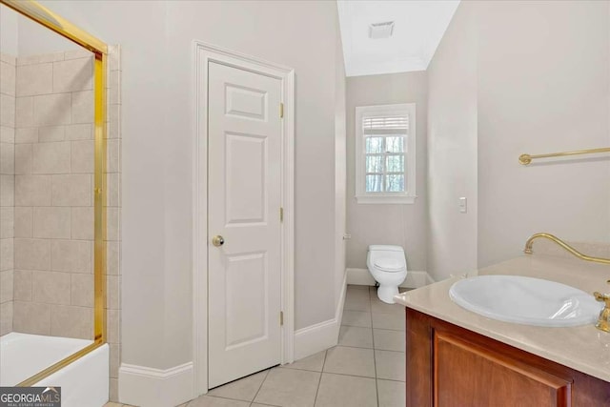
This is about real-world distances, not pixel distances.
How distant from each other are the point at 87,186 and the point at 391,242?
9.97 ft

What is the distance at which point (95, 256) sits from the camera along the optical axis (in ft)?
5.00

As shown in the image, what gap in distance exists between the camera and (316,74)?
79.1 inches

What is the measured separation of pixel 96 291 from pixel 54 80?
4.21 ft

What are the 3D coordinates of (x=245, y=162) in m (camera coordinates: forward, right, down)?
(1.72, -0.37, -0.26)

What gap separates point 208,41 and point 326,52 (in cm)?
88

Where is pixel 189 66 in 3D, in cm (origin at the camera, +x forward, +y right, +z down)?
(153, -64, -76)

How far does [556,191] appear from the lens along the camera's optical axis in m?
1.55

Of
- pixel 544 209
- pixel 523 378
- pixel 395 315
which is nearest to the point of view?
pixel 523 378

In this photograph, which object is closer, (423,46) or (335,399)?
(335,399)

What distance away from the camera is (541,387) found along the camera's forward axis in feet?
2.01

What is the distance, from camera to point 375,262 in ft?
9.52

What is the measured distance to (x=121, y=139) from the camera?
4.96 feet

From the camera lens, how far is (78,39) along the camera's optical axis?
54.6 inches

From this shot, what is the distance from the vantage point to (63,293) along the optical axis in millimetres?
1635

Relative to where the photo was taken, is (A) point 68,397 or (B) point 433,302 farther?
(A) point 68,397

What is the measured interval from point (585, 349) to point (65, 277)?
2.28 m

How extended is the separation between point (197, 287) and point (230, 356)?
496mm

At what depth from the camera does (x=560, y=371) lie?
59cm

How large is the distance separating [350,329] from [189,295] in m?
1.44

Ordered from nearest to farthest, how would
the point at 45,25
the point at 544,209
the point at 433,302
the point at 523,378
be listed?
the point at 523,378, the point at 433,302, the point at 45,25, the point at 544,209

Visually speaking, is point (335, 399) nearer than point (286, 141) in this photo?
Yes

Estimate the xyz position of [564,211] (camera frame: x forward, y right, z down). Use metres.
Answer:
(1.52, 1.44, 0.04)
